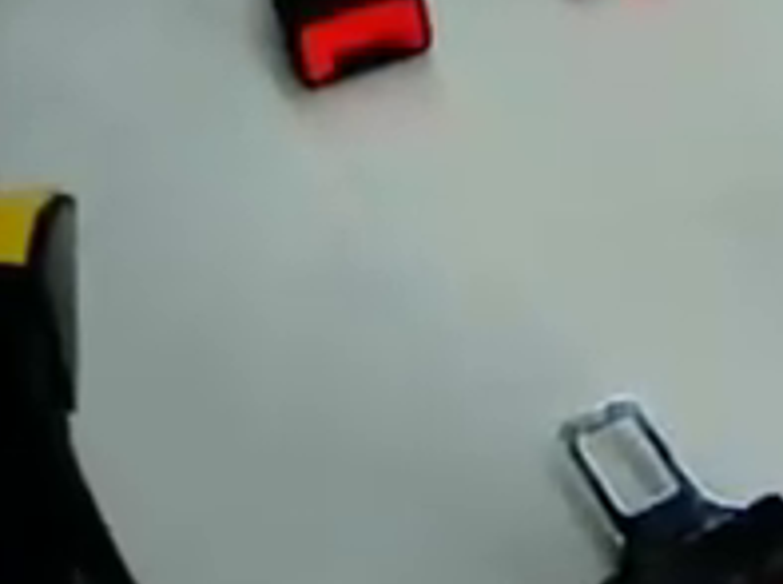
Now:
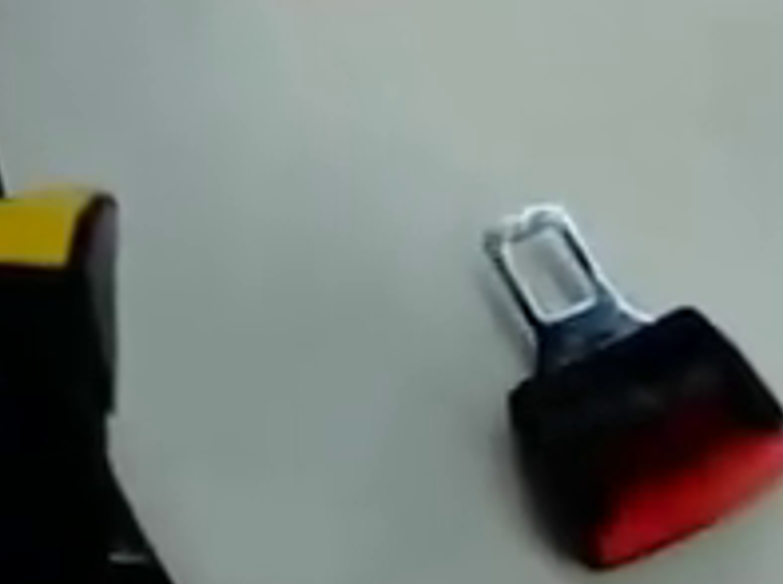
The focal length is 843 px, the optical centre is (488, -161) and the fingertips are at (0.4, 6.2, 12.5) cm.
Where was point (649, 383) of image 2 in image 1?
[736, 569]
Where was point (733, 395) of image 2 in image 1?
out of view
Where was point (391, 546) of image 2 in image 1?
out of view
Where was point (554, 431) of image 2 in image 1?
out of view
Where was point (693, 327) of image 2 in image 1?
[777, 513]
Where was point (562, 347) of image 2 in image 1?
[648, 541]
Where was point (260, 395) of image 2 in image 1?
out of view
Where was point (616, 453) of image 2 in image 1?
out of view
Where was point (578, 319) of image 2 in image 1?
[660, 510]
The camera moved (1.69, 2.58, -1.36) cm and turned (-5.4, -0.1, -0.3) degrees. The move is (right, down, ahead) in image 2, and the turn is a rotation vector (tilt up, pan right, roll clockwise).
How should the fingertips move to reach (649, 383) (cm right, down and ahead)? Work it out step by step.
Same point in image 1: (736, 569)
Lens distortion: too large to triangulate
Depth ≈ 14.0 cm
Right of the camera ≈ 3.2 cm
Down from the camera ≈ 10.8 cm
Offset = (right, down, depth) - fingertips = (3.2, 10.8, 14.0) - (0.4, 6.2, 12.5) = (2.8, 4.6, 1.5) cm
Between the fingers? no
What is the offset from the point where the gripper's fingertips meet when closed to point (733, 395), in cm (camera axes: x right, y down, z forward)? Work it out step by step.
Same point in image 1: out of view, so can't triangulate
Depth ≈ 13.5 cm
Right of the camera ≈ 4.8 cm
Down from the camera ≈ 11.0 cm
Offset = (right, down, depth) - fingertips = (4.8, 11.0, 13.5) - (0.4, 6.2, 12.5) = (4.4, 4.8, 1.0) cm
Between the fingers? no
